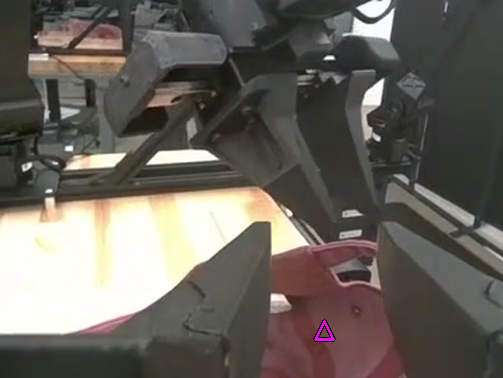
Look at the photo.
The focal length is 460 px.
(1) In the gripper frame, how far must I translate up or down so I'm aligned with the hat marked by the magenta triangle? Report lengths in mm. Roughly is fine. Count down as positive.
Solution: +150
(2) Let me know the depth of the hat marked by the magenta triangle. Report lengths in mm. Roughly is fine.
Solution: 301
